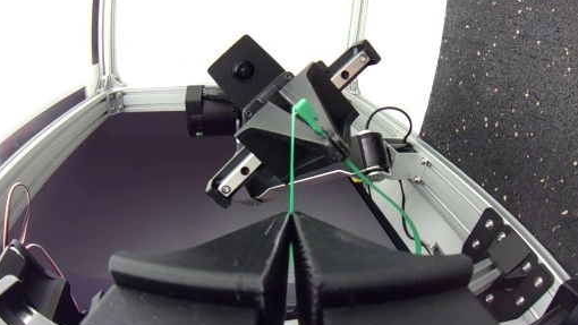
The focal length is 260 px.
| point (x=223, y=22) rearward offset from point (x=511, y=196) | 377 mm. |
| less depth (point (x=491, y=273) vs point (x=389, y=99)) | Point (x=491, y=273). |
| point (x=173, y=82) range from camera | 690 mm. |
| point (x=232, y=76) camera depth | 185 mm. |
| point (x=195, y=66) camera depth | 683 mm. |
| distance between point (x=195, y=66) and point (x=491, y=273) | 806 mm. |
